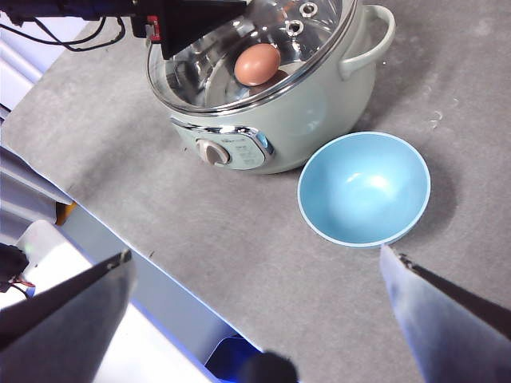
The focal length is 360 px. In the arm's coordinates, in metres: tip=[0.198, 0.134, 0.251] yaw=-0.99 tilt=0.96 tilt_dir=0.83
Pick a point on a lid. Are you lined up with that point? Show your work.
Lid: pixel (200, 71)
Going straight down, the gripper lands at: (346, 350)
Error right in the picture: about -0.135 m
Error up in the picture: about 0.322 m
Picture right, in the arm's axes = (cos(yaw), sin(yaw)) = (cos(-0.99), sin(-0.99)) = (0.549, -0.836)
Picture up, in the arm's axes = (-sin(yaw), cos(yaw)) = (0.836, 0.549)
Move = error right * picture right + error up * picture up = -0.135 * (0.549, -0.836) + 0.322 * (0.836, 0.549) = (0.195, 0.290) m
Target = tip + move = (0.198, 0.134) + (0.195, 0.290) = (0.393, 0.424) m
Length of the move = sqrt(0.195^2 + 0.290^2) = 0.349 m
Lined up (within 0.02 m)? 0.349 >= 0.02, so no
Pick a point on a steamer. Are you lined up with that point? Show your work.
Steamer: pixel (304, 120)
Going straight down, the gripper lands at: (346, 350)
Error right in the picture: about -0.005 m
Error up in the picture: about 0.193 m
Picture right, in the arm's axes = (cos(yaw), sin(yaw)) = (cos(-0.99), sin(-0.99)) = (0.549, -0.836)
Picture up, in the arm's axes = (-sin(yaw), cos(yaw)) = (0.836, 0.549)
Move = error right * picture right + error up * picture up = -0.005 * (0.549, -0.836) + 0.193 * (0.836, 0.549) = (0.159, 0.110) m
Target = tip + move = (0.198, 0.134) + (0.159, 0.110) = (0.357, 0.244) m
Length of the move = sqrt(0.159^2 + 0.110^2) = 0.193 m
Lined up (within 0.02 m)? 0.193 >= 0.02, so no
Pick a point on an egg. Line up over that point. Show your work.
Egg: pixel (257, 65)
Going straight down, the gripper lands at: (346, 350)
Error right in the picture: about -0.055 m
Error up in the picture: about 0.296 m
Picture right, in the arm's axes = (cos(yaw), sin(yaw)) = (cos(-0.99), sin(-0.99)) = (0.549, -0.836)
Picture up, in the arm's axes = (-sin(yaw), cos(yaw)) = (0.836, 0.549)
Move = error right * picture right + error up * picture up = -0.055 * (0.549, -0.836) + 0.296 * (0.836, 0.549) = (0.217, 0.208) m
Target = tip + move = (0.198, 0.134) + (0.217, 0.208) = (0.415, 0.342) m
Length of the move = sqrt(0.217^2 + 0.208^2) = 0.301 m
Lined up to begin with (within 0.02 m)? 0.301 >= 0.02, so no
